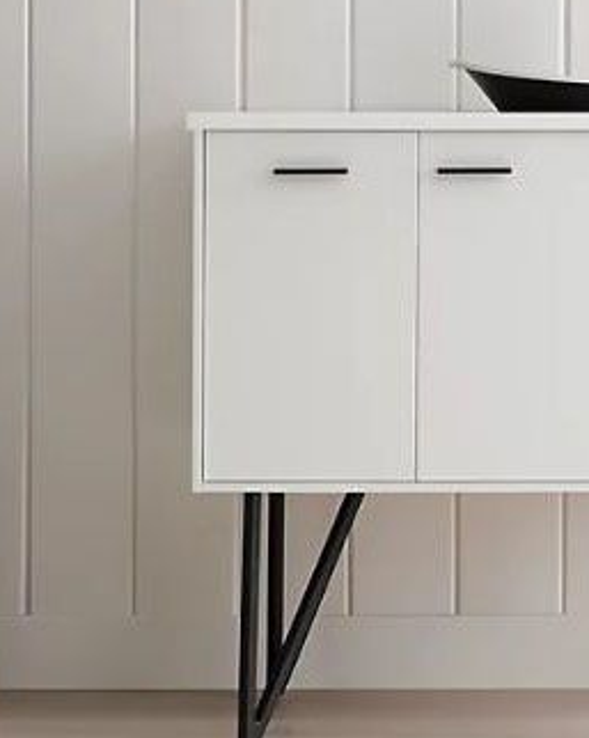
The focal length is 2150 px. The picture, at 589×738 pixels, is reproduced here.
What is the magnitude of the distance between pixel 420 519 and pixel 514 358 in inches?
19.5

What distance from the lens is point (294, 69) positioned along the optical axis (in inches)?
115

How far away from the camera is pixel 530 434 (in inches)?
100

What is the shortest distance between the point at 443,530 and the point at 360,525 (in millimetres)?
113

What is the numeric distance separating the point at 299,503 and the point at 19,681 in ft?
1.48

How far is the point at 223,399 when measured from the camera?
257cm

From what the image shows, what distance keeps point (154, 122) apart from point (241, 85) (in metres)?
0.13

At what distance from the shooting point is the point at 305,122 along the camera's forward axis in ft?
8.26

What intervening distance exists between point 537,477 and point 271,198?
0.46 metres

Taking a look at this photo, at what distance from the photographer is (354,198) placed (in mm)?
2540

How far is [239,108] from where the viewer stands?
2961 mm

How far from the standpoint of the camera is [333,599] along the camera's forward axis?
299 centimetres

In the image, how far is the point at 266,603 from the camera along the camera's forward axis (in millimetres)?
2897

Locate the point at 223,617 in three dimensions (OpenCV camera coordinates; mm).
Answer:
(-96, 340, 3013)

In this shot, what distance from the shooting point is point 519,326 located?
254cm

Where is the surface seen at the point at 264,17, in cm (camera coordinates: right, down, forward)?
(-4, -48, 293)

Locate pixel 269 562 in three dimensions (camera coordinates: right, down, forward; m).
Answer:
(-0.03, 0.24, 2.78)

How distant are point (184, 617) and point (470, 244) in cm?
77
